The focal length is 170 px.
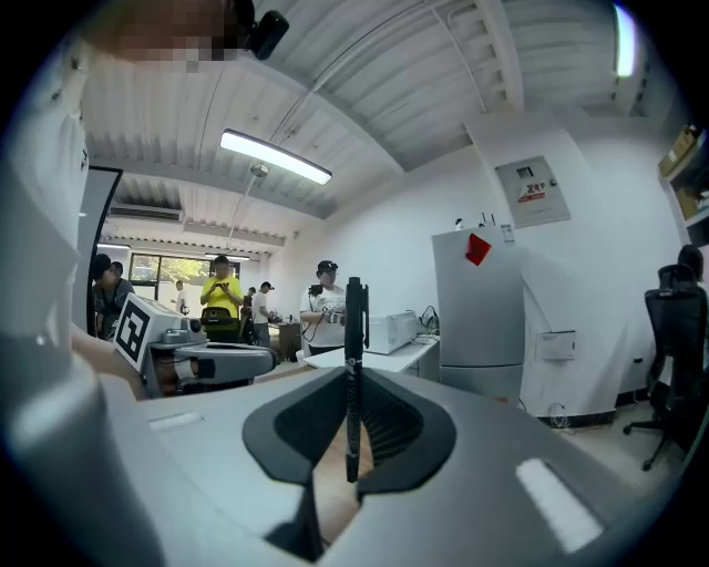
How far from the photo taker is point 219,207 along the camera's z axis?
2513mm

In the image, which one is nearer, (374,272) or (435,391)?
(435,391)

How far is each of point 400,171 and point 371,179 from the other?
56.0 cm

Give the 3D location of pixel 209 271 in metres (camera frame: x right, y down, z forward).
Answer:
(-4.554, -0.356, 4.251)

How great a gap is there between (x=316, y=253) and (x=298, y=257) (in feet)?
2.354

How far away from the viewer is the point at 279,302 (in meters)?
4.327

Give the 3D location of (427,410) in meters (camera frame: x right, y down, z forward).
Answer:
(0.032, 0.058, 0.062)

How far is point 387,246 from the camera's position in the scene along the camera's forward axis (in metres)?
2.106

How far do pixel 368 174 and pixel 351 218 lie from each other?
0.725 metres

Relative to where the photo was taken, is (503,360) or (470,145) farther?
(470,145)

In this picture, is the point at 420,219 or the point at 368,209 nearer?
the point at 420,219

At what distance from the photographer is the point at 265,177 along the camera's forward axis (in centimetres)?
205.4

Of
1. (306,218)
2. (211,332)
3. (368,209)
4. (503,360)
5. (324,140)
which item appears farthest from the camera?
(306,218)

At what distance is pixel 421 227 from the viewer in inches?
70.22

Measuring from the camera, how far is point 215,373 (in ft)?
0.413

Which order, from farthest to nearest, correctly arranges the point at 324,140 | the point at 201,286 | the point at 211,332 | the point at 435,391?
1. the point at 201,286
2. the point at 324,140
3. the point at 211,332
4. the point at 435,391

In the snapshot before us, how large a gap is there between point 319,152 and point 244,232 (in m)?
2.946

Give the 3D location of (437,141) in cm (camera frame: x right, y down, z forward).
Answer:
(98.7, -173.3, 155.8)

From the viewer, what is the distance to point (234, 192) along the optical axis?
6.432 ft

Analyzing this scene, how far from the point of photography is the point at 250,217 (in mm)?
3037

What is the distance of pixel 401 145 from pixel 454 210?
3.510ft

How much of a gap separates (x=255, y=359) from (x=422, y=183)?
7.440ft

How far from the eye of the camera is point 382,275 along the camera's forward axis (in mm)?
2135
